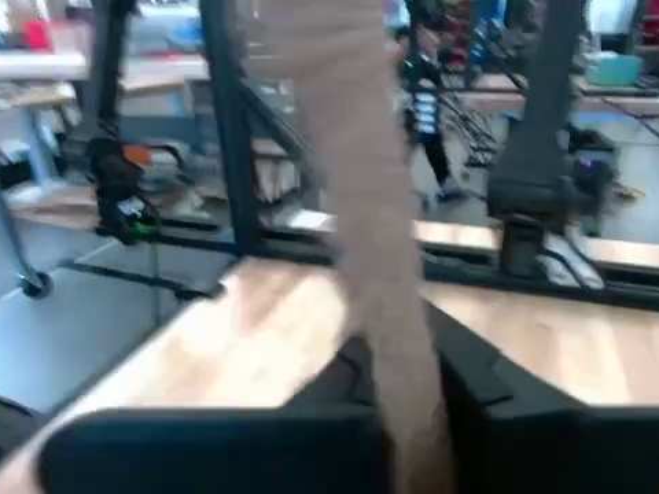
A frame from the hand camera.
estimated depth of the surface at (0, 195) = 187 centimetres
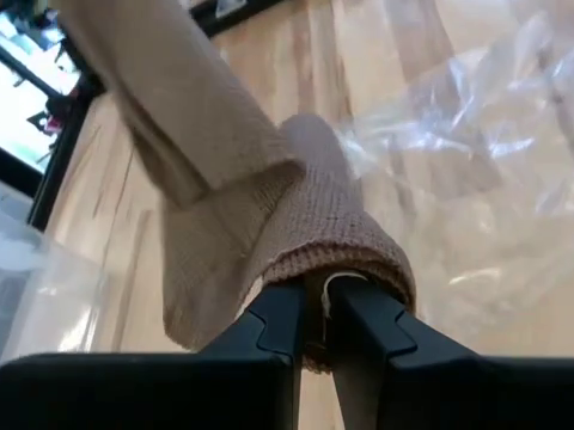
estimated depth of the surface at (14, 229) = 32 centimetres
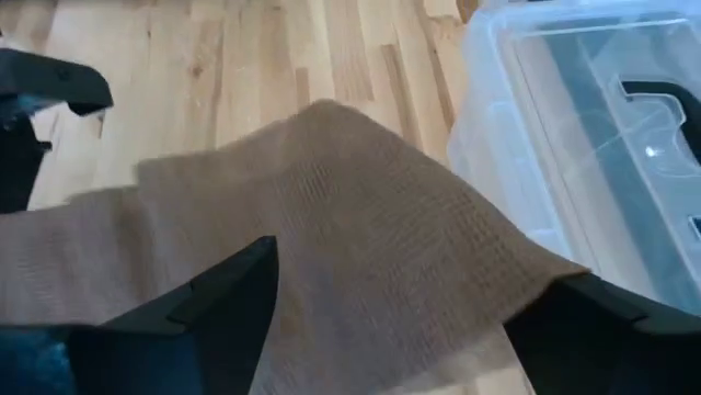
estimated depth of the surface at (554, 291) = 7 centimetres
